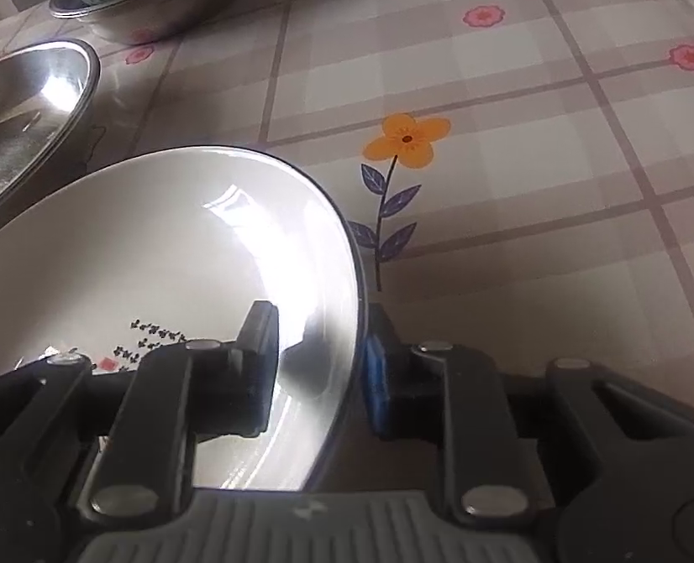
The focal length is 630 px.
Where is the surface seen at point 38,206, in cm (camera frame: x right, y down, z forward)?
(-11.1, -2.4, 20.6)

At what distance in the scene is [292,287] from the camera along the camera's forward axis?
16.5 cm

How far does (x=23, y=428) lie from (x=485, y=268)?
0.151 meters

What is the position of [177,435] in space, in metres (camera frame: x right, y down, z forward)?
(-0.020, 0.019, 0.072)

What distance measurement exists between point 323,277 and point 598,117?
0.138m

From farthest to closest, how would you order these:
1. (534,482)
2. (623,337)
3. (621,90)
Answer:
(621,90) > (623,337) > (534,482)

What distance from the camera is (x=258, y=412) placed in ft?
0.332

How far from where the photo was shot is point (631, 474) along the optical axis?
0.063 meters

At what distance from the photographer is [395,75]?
275 millimetres

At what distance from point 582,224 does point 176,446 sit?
0.524 feet

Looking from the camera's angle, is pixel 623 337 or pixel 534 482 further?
pixel 623 337

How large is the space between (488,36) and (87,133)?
0.204 metres

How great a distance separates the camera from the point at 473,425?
0.251 ft

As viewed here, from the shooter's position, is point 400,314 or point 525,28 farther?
point 525,28

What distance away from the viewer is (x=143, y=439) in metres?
0.071

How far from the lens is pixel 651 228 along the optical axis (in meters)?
0.183

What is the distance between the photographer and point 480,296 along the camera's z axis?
18.8cm
